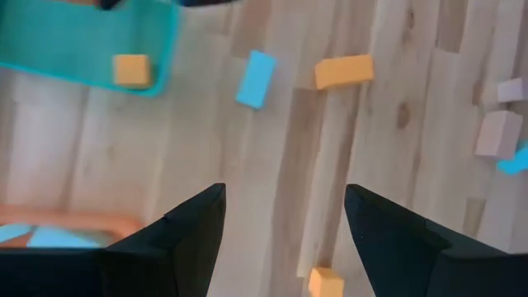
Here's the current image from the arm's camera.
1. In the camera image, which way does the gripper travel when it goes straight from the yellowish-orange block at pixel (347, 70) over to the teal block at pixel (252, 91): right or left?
left
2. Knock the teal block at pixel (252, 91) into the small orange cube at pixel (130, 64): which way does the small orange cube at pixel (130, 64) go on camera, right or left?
left
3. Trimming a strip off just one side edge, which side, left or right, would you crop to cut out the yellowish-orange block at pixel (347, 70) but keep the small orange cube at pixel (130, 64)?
right
